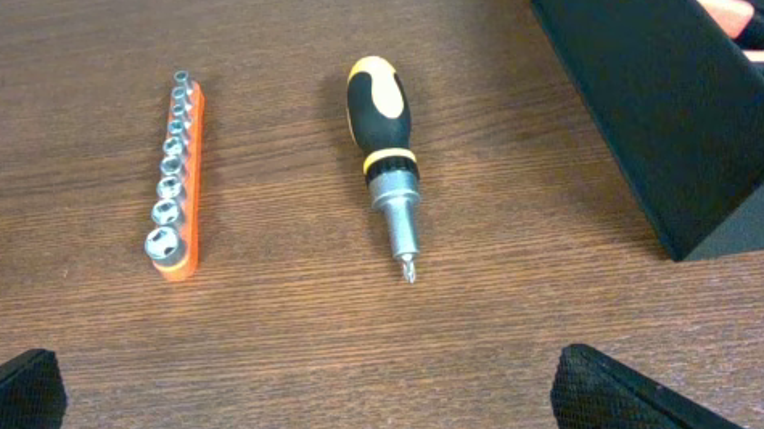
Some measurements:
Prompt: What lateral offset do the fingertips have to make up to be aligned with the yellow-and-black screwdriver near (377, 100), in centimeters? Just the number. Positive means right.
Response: 3.2

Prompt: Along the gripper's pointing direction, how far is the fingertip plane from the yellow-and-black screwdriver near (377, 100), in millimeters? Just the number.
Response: 171

